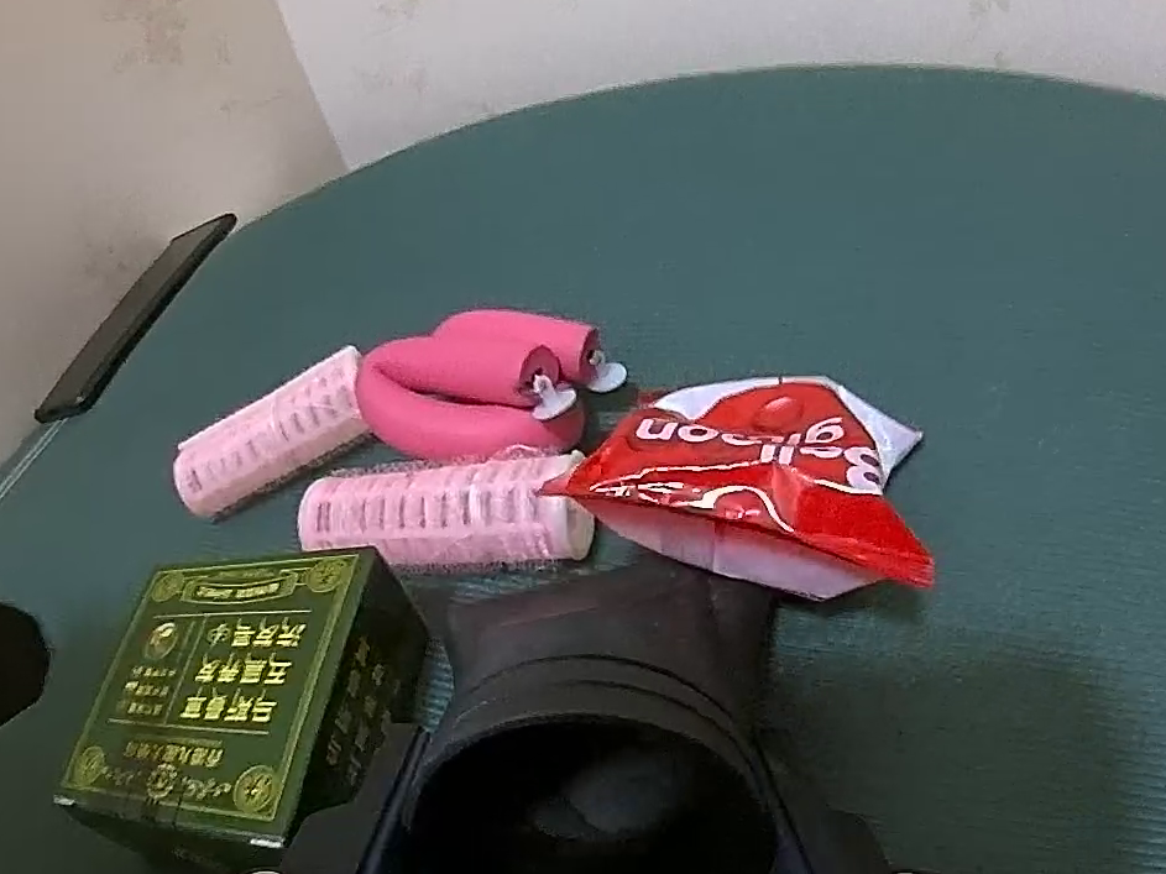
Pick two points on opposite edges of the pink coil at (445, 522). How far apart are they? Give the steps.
Physical span ≈ 2.3 cm
Endpoints: (440, 465), (450, 567)
Span in pixels = sqrt((450 - 440)^2 + (567 - 465)^2) = 102 px
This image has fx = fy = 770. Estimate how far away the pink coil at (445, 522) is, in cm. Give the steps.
Distance from the camera = focal length * physical span / span in pixels = 770 * 2.3 / 102 = 17.4 cm
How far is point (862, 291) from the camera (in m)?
0.19
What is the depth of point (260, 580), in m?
0.15
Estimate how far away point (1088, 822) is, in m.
0.10
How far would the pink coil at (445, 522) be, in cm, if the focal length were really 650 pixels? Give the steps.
Distance from the camera = focal length * physical span / span in pixels = 650 * 2.3 / 102 = 14.7 cm
